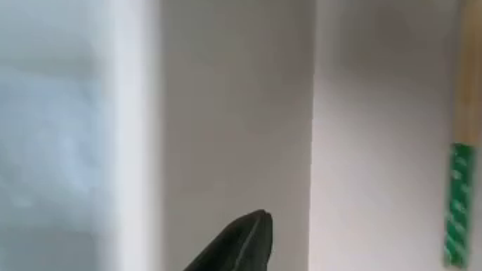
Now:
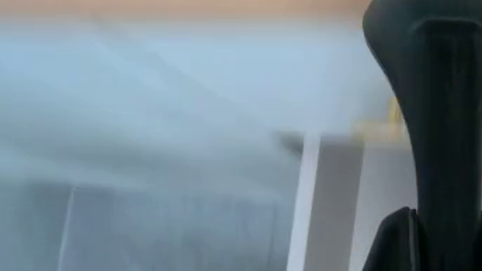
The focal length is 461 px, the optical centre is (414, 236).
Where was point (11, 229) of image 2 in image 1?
out of view
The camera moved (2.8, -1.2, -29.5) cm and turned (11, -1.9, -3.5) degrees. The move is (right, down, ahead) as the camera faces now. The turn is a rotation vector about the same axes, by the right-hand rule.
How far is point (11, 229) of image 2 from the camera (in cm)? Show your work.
Match in image 1: out of view, so can't triangulate
Depth ≈ 96.7 cm
